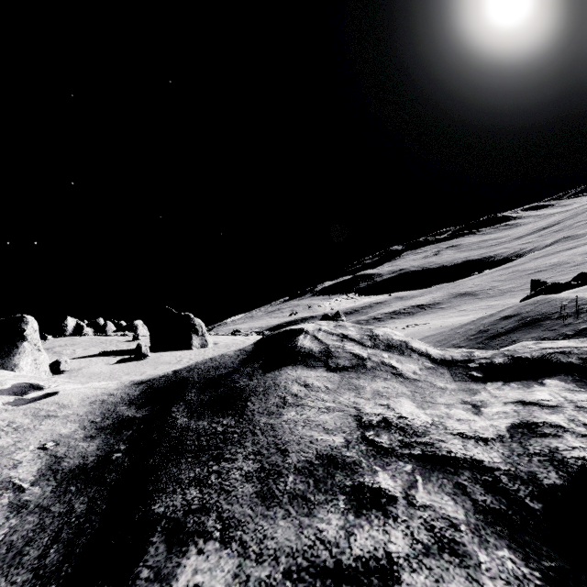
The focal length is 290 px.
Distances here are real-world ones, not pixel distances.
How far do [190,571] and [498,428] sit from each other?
11.2 ft

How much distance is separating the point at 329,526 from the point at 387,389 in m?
2.38

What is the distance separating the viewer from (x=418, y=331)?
50.4 ft

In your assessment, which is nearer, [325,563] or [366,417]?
[325,563]

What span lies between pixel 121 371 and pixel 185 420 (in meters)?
8.72

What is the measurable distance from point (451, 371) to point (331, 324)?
8.82ft

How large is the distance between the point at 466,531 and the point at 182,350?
1638cm

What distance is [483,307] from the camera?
151ft

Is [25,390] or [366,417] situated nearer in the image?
[366,417]

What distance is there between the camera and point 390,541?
2.37 m

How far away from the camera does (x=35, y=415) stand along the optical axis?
224 inches

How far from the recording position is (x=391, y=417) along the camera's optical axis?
376cm

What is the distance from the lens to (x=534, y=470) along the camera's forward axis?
279 centimetres

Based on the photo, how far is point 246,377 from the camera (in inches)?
208

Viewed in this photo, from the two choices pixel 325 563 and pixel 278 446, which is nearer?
pixel 325 563

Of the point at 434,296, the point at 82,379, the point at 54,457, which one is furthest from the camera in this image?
the point at 434,296

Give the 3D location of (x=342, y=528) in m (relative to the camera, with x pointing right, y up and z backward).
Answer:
(0.42, -2.02, -2.53)

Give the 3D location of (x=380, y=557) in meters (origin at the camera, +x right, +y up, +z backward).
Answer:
(0.67, -2.05, -2.28)

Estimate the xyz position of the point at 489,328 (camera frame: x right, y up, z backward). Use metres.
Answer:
(5.71, -1.03, -8.55)

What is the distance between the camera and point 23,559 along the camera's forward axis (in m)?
3.09

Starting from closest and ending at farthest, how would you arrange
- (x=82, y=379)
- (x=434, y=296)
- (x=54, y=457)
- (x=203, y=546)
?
(x=203, y=546)
(x=54, y=457)
(x=82, y=379)
(x=434, y=296)

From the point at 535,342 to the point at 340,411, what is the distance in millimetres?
4553

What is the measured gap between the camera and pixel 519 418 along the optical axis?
11.4 ft
